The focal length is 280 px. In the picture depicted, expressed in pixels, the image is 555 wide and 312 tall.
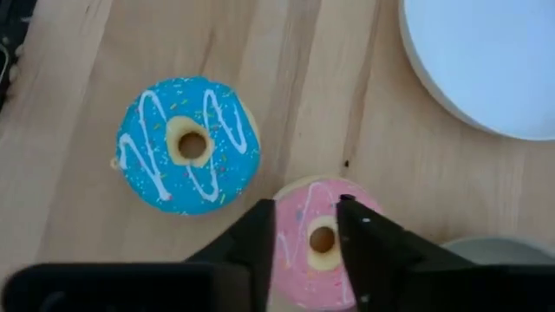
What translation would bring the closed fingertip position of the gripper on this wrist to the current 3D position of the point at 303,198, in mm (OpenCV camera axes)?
(4, 6, 58)

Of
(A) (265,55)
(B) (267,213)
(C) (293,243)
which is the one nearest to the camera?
(B) (267,213)

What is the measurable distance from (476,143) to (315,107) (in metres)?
0.131

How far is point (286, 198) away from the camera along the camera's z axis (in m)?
0.168

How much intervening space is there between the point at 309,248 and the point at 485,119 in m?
0.164

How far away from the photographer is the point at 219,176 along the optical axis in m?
0.160

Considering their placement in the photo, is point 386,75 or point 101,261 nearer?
point 101,261

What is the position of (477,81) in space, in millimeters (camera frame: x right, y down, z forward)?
(152, -59, 213)

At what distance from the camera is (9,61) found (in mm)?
172

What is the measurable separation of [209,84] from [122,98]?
0.211 feet

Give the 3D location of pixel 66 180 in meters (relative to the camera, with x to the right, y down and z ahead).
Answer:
(-0.134, 0.015, 0.174)

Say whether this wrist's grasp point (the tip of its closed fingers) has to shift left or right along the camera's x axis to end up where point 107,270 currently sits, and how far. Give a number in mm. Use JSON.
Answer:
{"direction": "left", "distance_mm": 32}

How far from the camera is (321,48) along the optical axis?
20.6cm

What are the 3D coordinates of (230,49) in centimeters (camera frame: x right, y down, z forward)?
(-3.5, -7.5, 19.6)

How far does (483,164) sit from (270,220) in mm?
207

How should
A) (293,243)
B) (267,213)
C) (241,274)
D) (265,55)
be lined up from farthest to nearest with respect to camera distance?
1. (265,55)
2. (293,243)
3. (267,213)
4. (241,274)

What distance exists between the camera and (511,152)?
8.67 inches

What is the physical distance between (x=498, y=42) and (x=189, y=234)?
27.4 cm

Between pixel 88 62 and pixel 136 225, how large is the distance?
11.1 centimetres

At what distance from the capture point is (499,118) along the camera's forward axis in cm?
21.0

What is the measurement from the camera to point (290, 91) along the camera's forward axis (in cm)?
20.0

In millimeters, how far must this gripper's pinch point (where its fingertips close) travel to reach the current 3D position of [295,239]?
63

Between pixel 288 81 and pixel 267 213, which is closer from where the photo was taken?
pixel 267 213

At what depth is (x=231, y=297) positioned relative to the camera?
4.4 centimetres

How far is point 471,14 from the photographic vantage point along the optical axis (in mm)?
218

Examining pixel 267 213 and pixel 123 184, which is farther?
pixel 123 184

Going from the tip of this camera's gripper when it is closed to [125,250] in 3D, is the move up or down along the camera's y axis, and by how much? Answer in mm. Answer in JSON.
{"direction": "down", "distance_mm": 41}
